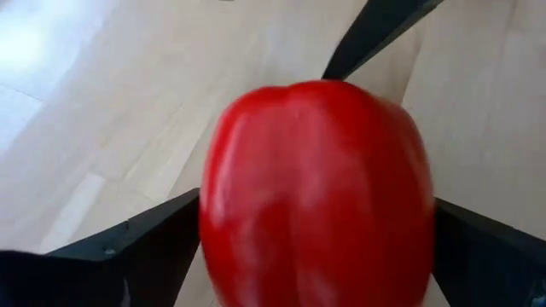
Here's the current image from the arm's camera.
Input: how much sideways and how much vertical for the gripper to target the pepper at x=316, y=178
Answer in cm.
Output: 0.0 cm to the right / 2.7 cm up
